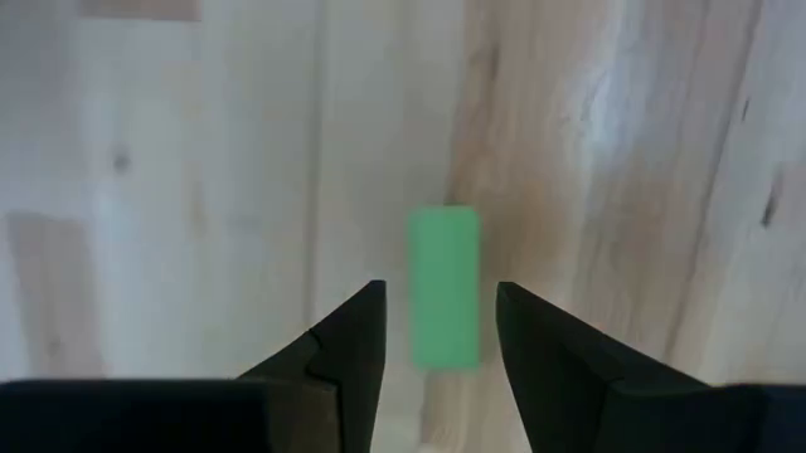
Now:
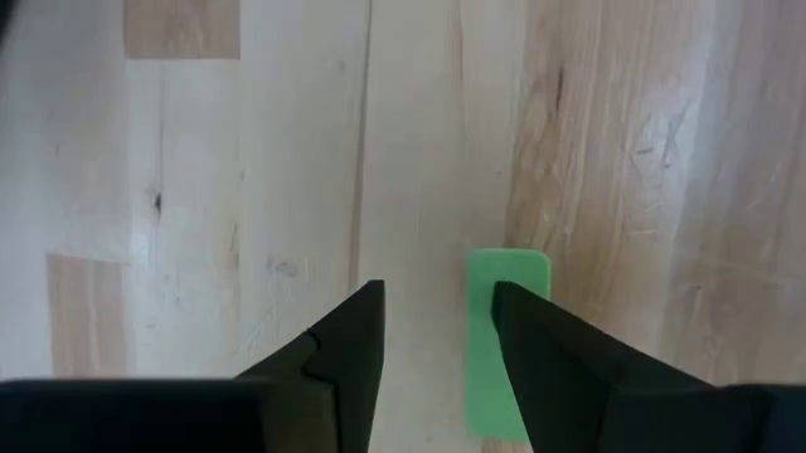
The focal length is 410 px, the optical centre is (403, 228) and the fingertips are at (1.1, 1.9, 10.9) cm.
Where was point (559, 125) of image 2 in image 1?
[494, 97]
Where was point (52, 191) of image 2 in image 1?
[14, 156]
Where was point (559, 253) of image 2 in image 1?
[492, 209]
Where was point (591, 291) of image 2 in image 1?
[517, 243]
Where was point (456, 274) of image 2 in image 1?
[403, 228]
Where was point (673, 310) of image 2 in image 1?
[582, 259]
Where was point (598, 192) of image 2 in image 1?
[525, 158]
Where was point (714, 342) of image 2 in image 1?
[615, 286]
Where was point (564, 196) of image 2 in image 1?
[497, 160]
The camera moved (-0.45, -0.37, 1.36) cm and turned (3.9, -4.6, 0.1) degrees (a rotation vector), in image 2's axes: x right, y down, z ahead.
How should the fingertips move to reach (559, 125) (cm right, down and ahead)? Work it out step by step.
Match in image 1: (494, 97)
Lens distortion: small
With the camera's turn undone = (494, 97) rotated by (-3.9, 4.6, -0.1) degrees = (527, 125)
Parallax in x = 527 - 559 = -32 px
Pixels from centre = 527 - 403 = 124 px
Depth = (focal length * move right - pixels from centre * move ahead) / parallax = (410 * (-0.45) - 124 * 1.36) / (-32) = (-184.5 - 168.64) / (-32) = -353.14 / (-32) = 11.0 cm
Right of the camera = (x - centre x) * depth / focal length = (559 - 403) * 11.0 / 410 = 4.2 cm
Down from the camera = (y - centre y) * depth / focal length = (125 - 228) * 11.0 / 410 = -2.8 cm
From the fingertips = (right, down, depth) - fingertips = (4.2, -2.8, 11.0) - (1.1, 1.9, 10.9) = (3.1, -4.7, 0.1) cm
Would the fingertips close on that exact spot? no
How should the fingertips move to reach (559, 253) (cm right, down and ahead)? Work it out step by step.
Match in image 1: (492, 209)
Lens distortion: small
With the camera's turn undone = (492, 209) rotated by (-3.9, 4.6, -0.1) degrees = (527, 237)
Parallax in x = 527 - 559 = -32 px
Pixels from centre = 527 - 403 = 124 px
Depth = (focal length * move right - pixels from centre * move ahead) / parallax = (410 * (-0.45) - 124 * 1.36) / (-32) = (-184.5 - 168.64) / (-32) = -353.14 / (-32) = 11.0 cm
Right of the camera = (x - centre x) * depth / focal length = (559 - 403) * 11.0 / 410 = 4.2 cm
Down from the camera = (y - centre y) * depth / focal length = (253 - 228) * 11.0 / 410 = 0.7 cm
From the fingertips = (right, down, depth) - fingertips = (4.2, 0.7, 11.0) - (1.1, 1.9, 10.9) = (3.1, -1.2, 0.1) cm
Would the fingertips close on that exact spot? maybe
